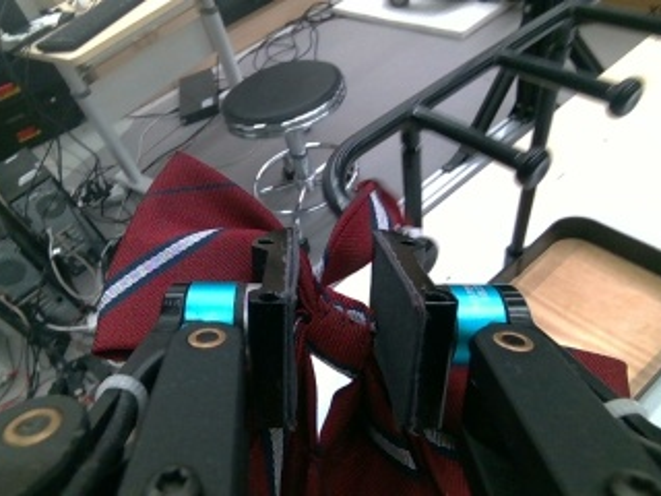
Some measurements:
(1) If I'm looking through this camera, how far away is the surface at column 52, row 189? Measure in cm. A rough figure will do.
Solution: 126 centimeters
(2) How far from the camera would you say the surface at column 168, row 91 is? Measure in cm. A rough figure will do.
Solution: 229 centimeters
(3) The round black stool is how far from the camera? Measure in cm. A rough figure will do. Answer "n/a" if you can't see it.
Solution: 107 centimeters
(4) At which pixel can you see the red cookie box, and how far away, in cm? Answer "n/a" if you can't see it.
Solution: n/a
